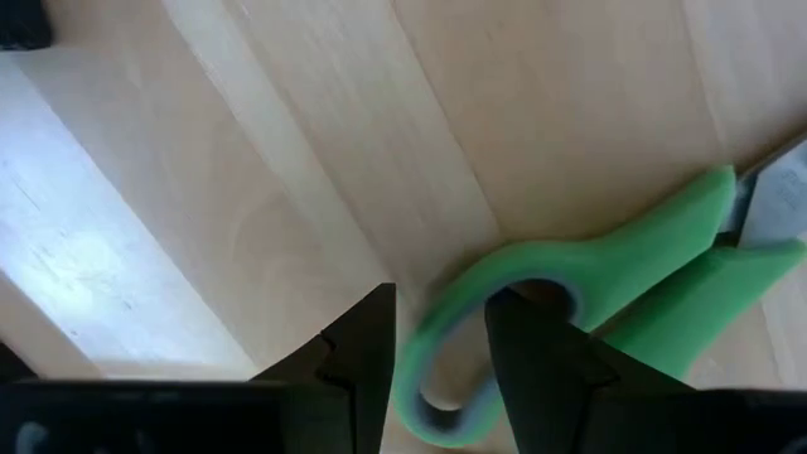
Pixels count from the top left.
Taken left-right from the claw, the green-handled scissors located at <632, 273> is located 0.038 metres to the right.
